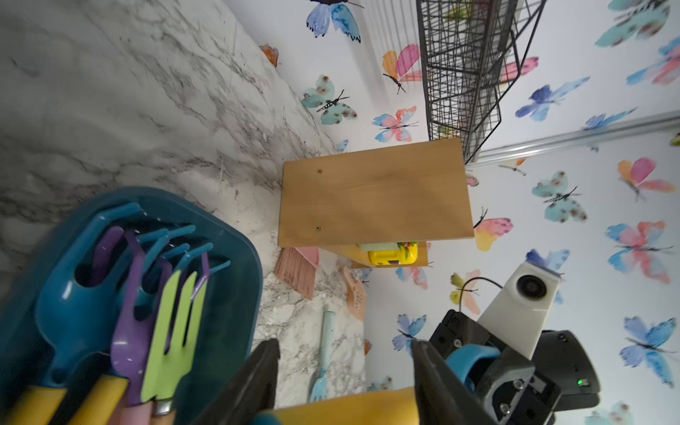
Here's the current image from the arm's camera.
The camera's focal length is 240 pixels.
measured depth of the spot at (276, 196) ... 0.412 m
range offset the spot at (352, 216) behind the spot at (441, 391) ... 0.314 m
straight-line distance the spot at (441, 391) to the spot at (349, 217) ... 0.318 m
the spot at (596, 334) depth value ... 0.588 m
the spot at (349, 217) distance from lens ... 0.381 m
